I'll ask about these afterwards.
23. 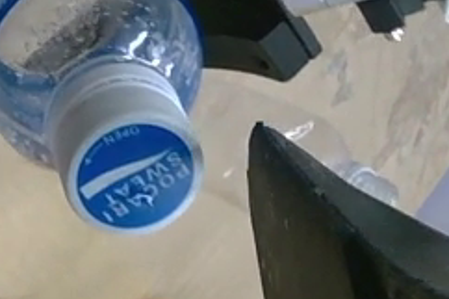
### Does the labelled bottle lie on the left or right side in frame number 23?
left

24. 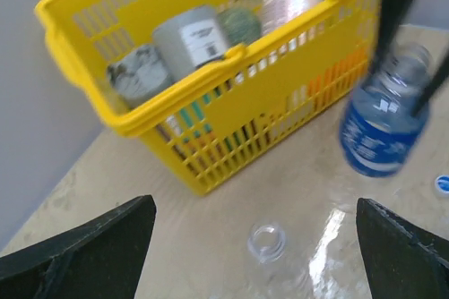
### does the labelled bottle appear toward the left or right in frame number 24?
right

